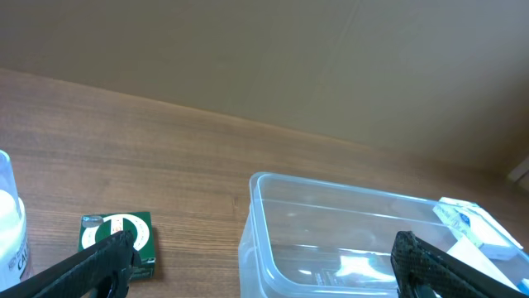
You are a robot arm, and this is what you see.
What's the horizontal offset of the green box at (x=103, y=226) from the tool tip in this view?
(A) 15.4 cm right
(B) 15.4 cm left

B

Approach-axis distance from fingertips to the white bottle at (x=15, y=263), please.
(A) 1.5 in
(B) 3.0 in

A

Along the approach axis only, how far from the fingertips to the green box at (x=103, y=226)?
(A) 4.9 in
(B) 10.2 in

A

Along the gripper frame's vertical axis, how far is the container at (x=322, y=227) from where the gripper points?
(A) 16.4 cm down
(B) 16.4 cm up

A

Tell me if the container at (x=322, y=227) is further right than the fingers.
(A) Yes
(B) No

A

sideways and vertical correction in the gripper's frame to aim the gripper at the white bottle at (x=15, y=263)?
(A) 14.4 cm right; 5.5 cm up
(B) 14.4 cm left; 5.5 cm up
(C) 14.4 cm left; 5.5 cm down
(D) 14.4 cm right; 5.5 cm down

C

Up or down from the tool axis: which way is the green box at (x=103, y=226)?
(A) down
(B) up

A

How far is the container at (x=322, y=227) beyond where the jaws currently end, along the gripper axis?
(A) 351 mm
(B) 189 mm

B

